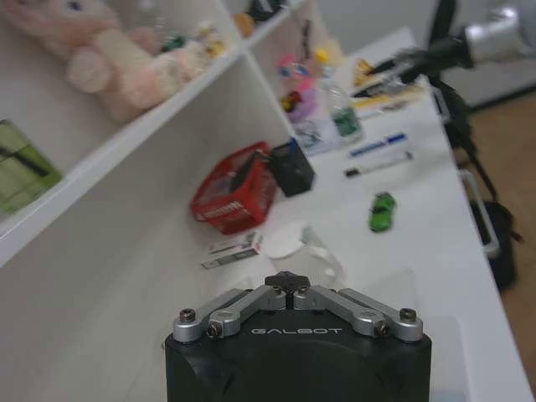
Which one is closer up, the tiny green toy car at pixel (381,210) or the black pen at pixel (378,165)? The tiny green toy car.
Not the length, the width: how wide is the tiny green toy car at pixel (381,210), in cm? 3.6 cm.
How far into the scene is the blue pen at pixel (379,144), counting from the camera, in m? 0.776 m.
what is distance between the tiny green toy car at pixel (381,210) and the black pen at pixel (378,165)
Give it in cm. 17.6 cm.
